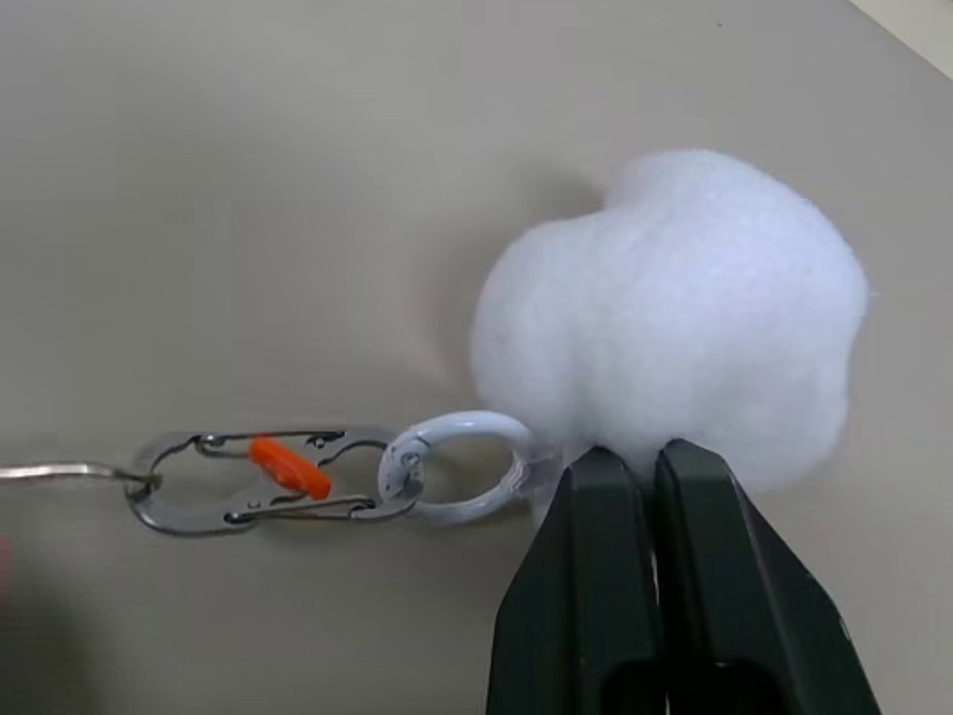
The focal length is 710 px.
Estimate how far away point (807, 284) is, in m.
0.101
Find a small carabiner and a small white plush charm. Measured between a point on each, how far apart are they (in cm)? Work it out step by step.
Small carabiner: pixel (278, 493), depth ≈ 10.0 cm
Small white plush charm: pixel (692, 311), depth ≈ 8.9 cm
Offset in the image plane ≈ 6.1 cm
Depth offset = 10.0 - 8.9 = 1.1 cm
Total distance = √(offset in the image plane² + depth offset²) = √(6.1² + 1.1²) = 6.2 cm
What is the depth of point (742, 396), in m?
0.096
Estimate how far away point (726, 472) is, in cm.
7.7
